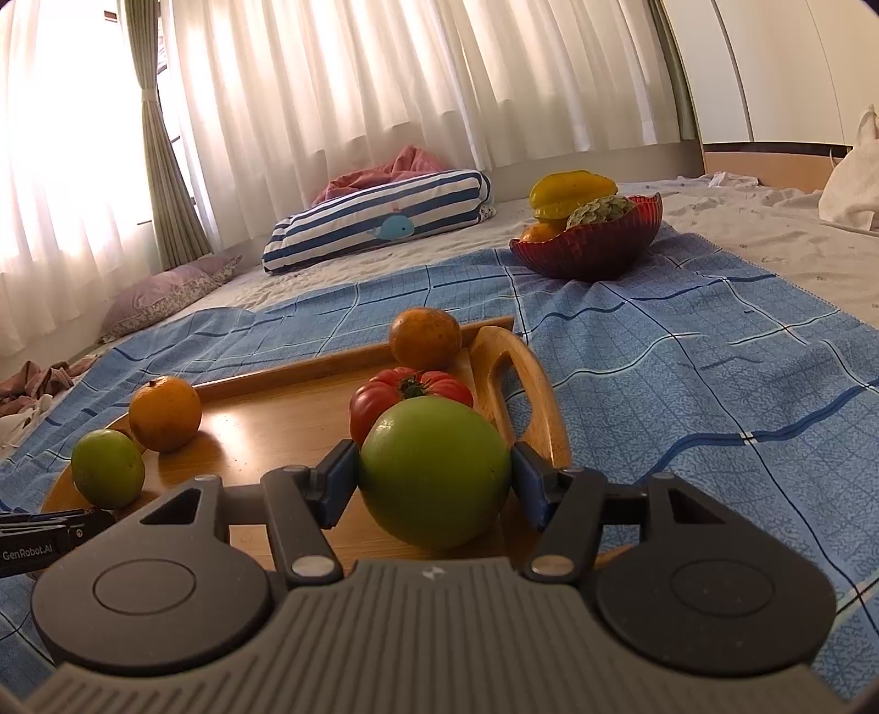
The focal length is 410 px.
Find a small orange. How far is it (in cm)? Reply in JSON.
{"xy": [426, 338], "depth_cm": 29.3}
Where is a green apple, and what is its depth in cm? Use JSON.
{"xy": [434, 472], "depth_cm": 11.9}
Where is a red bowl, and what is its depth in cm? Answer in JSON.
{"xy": [590, 246], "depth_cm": 43.3}
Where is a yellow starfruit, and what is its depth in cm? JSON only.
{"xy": [572, 190], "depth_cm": 49.3}
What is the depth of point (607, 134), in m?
1.394
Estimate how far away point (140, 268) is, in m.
1.395
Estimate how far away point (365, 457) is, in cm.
13.0
